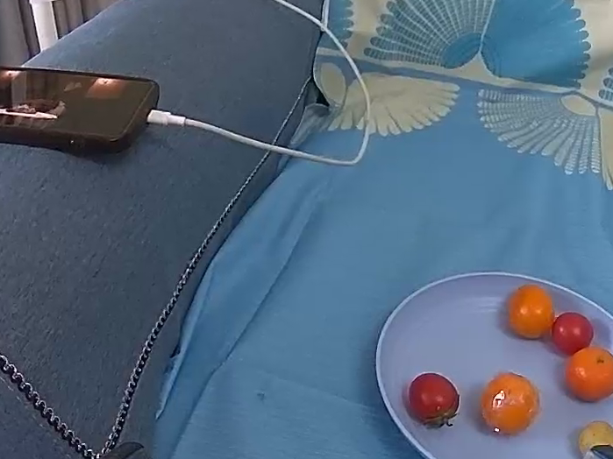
If the orange fruit at (509, 405) should be pushed away from the phone, do the fingers go on its right or left side in the camera image?
Left.

Moving rightward in the image from the phone, is the gripper heading away from or toward the orange fruit at (509, 405)?
Toward.

If the camera were level and pointing due south, would the plate at (451, 329) be toward the east or west?
West.

Suppose the arm on whichever side of the frame is closer handles the plate at (451, 329). Is that the left-side arm?
No.

